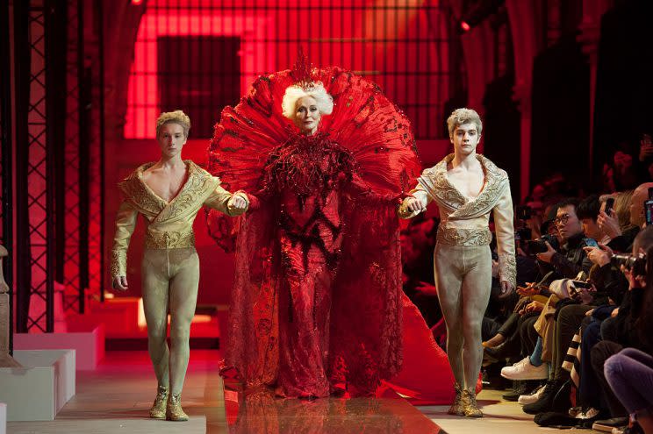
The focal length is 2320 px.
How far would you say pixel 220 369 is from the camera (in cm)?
1436

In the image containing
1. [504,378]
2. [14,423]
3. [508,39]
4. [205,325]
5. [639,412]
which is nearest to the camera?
[639,412]

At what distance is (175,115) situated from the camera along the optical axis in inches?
500

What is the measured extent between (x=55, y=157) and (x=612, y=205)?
1312 cm

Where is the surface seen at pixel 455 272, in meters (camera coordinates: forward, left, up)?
(13.39, -0.74, -0.32)

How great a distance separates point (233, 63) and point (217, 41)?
1.49 ft

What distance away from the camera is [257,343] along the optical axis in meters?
14.1

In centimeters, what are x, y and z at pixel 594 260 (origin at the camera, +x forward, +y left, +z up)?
(1227, -142, -23)

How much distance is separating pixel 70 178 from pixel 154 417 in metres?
19.7

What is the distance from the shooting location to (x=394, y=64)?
3748cm

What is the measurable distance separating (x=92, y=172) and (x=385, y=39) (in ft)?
22.1

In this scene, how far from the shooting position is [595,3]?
23.2m

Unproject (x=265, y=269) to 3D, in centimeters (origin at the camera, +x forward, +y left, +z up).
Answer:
(1419, 37, -32)

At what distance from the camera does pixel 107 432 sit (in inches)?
466

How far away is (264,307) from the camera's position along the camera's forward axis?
14200 mm

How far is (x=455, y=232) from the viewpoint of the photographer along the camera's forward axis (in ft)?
43.8

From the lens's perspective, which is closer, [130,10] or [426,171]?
[426,171]

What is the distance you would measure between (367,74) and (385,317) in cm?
2323

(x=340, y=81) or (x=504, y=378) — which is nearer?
(x=340, y=81)

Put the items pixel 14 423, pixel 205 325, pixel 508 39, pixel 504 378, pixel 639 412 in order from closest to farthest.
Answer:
pixel 639 412
pixel 14 423
pixel 504 378
pixel 205 325
pixel 508 39

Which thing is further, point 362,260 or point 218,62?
point 218,62

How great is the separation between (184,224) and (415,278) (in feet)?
22.7

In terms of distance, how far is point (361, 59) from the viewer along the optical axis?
123ft
